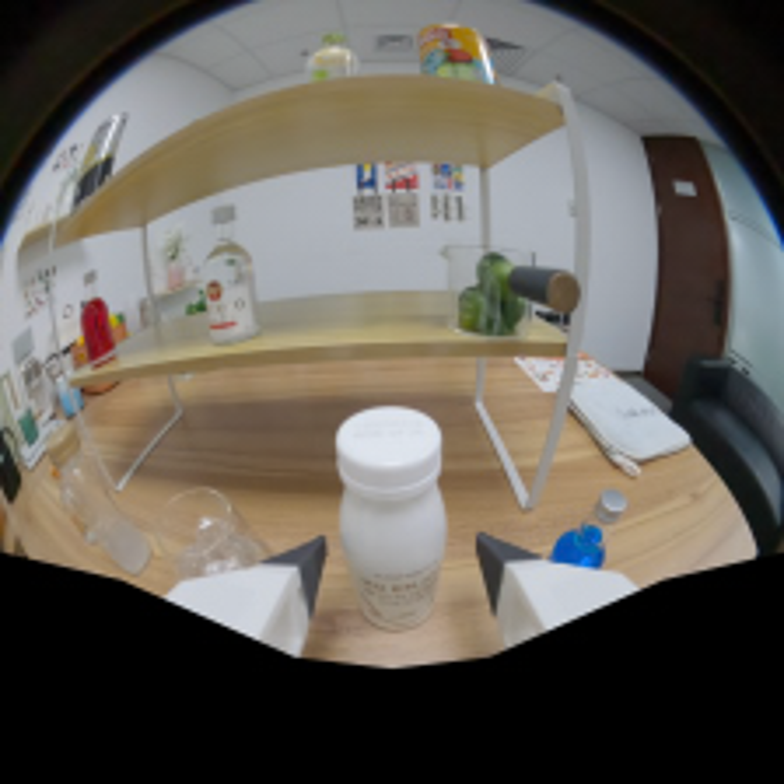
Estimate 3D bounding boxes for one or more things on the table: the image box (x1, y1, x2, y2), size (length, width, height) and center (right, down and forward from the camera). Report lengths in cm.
1. white plastic bottle: [336, 406, 448, 630]; [4.0, 3.8, 15.2]; [0.4, 8.6, 13.4] cm

